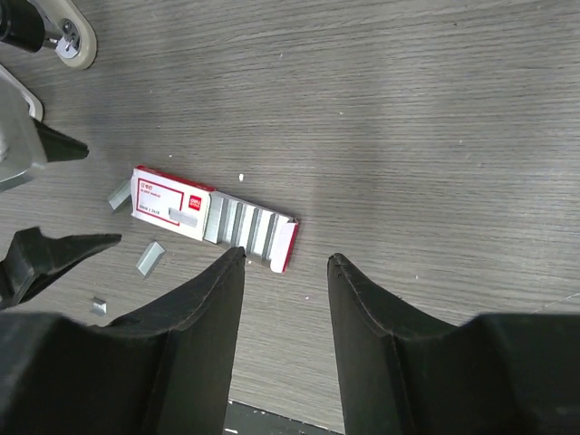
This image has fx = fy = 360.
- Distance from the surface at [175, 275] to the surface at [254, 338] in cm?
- Roughly 8.3 cm
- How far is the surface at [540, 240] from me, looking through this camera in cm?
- Roughly 19.2 cm
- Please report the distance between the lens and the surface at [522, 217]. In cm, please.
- Roughly 19.2 cm
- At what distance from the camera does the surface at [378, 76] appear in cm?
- Roughly 20.4 cm
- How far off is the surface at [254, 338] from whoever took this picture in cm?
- Roughly 27.7 cm
